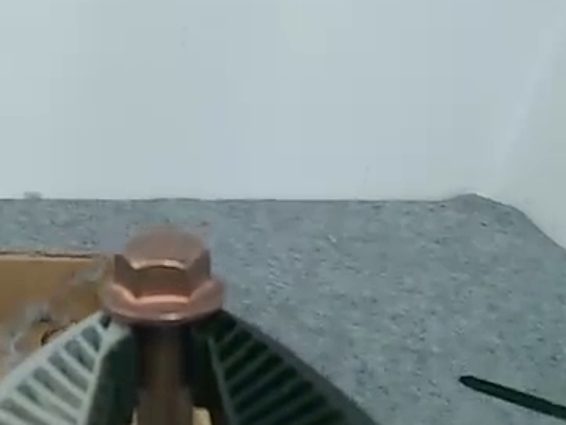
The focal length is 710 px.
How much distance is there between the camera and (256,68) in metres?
0.552

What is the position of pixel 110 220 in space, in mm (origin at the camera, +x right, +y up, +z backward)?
(-126, -6, -508)

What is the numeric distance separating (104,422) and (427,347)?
0.401 meters

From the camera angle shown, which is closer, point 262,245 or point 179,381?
point 179,381

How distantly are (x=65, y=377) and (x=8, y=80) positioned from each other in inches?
15.96

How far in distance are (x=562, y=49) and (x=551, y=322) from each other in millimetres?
312

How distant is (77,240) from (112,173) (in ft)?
0.271

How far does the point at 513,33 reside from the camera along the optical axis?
679mm

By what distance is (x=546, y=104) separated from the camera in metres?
0.747

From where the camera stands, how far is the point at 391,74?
629 mm

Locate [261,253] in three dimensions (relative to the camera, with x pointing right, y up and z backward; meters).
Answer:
(-0.016, -0.030, -0.520)

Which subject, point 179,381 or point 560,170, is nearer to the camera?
point 179,381

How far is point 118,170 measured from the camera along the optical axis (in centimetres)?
54.0

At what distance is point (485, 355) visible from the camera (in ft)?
1.584

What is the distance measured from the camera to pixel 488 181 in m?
0.790

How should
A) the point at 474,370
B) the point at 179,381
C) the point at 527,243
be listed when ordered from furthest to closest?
the point at 527,243 → the point at 474,370 → the point at 179,381

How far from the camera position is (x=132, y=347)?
0.376 feet
